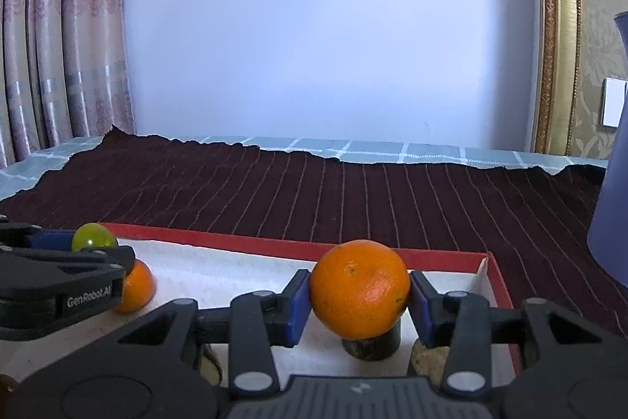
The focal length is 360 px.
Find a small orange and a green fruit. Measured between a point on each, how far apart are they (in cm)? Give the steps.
Small orange: at (360, 283), depth ≈ 12.1 cm
Green fruit: at (92, 234), depth ≈ 17.7 cm
Gap in the image plane ≈ 16.5 cm
Depth gap = 17.7 - 12.1 = 5.6 cm
Straight-line distance = √(gap in the image plane² + depth gap²) = √(16.5² + 5.6²) = 17.4 cm
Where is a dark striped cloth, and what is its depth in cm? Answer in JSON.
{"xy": [527, 217], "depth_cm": 34.0}
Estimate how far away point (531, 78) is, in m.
0.655
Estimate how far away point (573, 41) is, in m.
0.523
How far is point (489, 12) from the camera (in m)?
0.652
